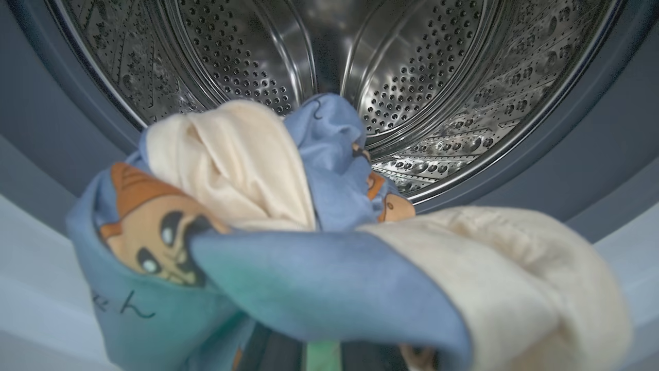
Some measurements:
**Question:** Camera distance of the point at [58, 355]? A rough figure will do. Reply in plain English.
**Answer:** 11 cm, roughly.

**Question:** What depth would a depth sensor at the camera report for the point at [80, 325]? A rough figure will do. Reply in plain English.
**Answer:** It's 11 cm away.

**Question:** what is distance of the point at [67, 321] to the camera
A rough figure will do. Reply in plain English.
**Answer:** I'd estimate 11 cm.

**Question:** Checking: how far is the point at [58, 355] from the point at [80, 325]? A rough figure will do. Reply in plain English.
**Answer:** Looks like 3 cm.

